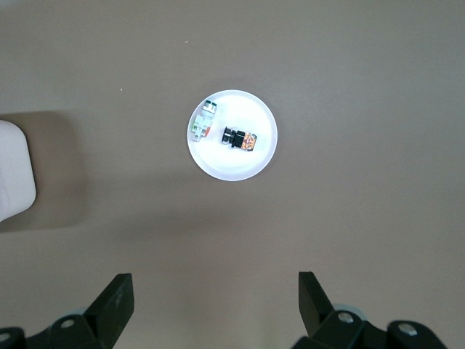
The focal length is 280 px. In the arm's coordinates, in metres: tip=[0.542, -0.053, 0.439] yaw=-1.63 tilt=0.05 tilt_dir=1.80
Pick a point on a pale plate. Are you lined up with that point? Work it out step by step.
Pale plate: at (236, 164)
Going straight down, the gripper lands at: (237, 176)
Gap right in the image ≈ -0.001 m
Gap up in the image ≈ 0.025 m
Image right, in the arm's axes = (cos(yaw), sin(yaw)) = (cos(-1.63), sin(-1.63)) = (-0.059, -0.998)
Image up, in the arm's axes = (-sin(yaw), cos(yaw)) = (0.998, -0.059)
Move = gap right × image right + gap up × image up = -0.001 × (-0.059, -0.998) + 0.025 × (0.998, -0.059) = (0.025, 0.000) m
New position = tip + move = (0.542, -0.053) + (0.025, 0.000) = (0.567, -0.053) m
Distance to move = √(0.025² + 0.000²) = 0.025 m
Lined up (within 0.02 m)? 0.025 ≥ 0.02, so no
